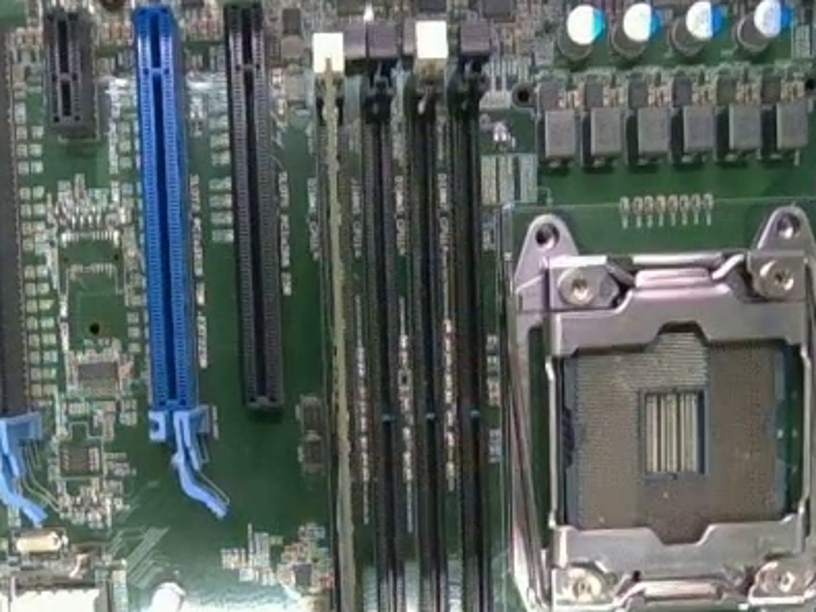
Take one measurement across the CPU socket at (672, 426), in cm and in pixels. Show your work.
True span ≈ 8.3 cm
Endpoints: (668, 256), (678, 611)
Span in pixels = √((678 - 668)² + (611 - 256)²) = 355 px
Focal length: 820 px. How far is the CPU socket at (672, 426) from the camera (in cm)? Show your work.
Depth = focal length · true span / span in pixels = 820 · 8.3 / 355 = 19.2 cm
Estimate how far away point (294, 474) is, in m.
0.20
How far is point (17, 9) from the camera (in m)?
0.19
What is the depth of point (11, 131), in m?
0.19
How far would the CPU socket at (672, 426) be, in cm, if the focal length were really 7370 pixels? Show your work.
Depth = focal length · true span / span in pixels = 7370 · 8.3 / 355 = 172.3 cm
